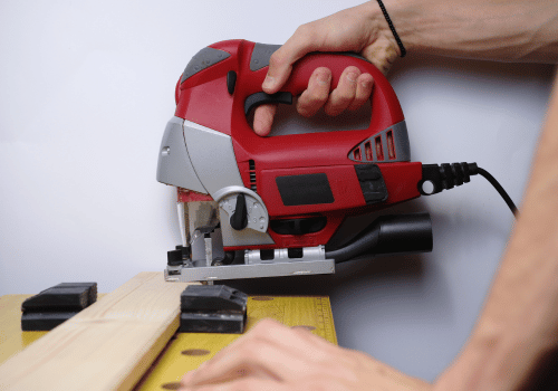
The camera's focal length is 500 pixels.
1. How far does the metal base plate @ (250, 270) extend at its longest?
About 14.0 cm, I think.
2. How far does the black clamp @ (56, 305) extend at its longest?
About 6.1 cm, I think.
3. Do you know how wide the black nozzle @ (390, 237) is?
It's about 3.2 cm across.
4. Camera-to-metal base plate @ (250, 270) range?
Approximately 42.2 cm.
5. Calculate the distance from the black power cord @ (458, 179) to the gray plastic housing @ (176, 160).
Around 24.3 cm.
